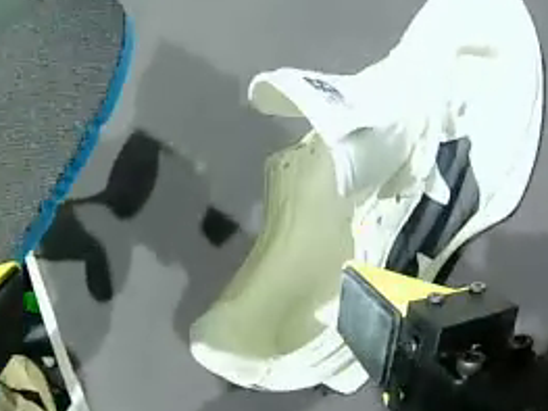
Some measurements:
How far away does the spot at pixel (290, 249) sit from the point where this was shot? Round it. About 26 centimetres
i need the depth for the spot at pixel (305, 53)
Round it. About 39 centimetres
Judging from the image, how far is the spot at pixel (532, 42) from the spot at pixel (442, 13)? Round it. About 6 centimetres
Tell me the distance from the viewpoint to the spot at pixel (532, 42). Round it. About 22 centimetres
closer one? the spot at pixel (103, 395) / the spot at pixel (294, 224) The spot at pixel (294, 224)
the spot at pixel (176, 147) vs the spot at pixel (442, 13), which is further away The spot at pixel (176, 147)
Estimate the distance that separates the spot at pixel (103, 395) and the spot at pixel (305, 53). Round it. About 43 centimetres
